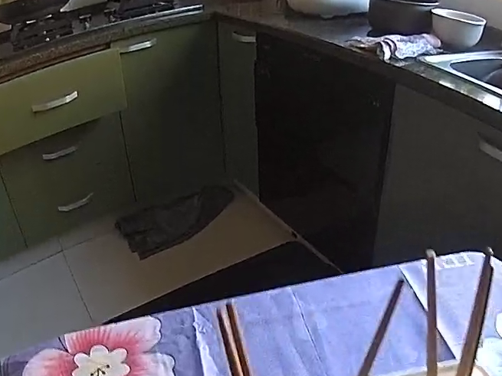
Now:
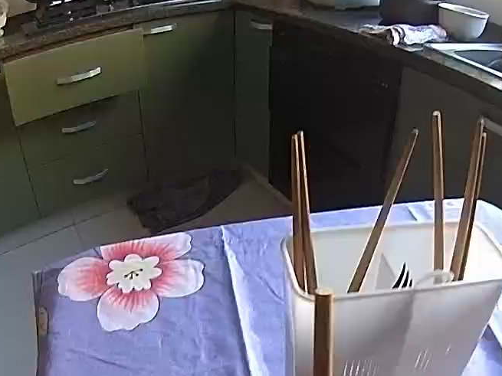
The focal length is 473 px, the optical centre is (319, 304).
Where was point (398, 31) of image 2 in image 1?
[388, 43]
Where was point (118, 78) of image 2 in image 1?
[96, 101]
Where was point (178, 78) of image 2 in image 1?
[160, 96]
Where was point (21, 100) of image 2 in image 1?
out of view
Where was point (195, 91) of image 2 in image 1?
[179, 108]
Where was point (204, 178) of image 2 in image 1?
[193, 196]
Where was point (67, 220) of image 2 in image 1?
[55, 247]
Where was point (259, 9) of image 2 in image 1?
[241, 21]
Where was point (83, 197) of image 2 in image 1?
[70, 223]
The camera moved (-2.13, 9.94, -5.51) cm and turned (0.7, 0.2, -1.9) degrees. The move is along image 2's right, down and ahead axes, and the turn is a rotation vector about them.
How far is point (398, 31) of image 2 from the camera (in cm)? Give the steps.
In image 1: (388, 43)
Lens distortion: too large to triangulate
Estimated depth ≈ 101.4 cm
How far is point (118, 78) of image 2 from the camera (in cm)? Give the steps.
In image 1: (96, 101)
Lens distortion: too large to triangulate
Estimated depth ≈ 133.9 cm
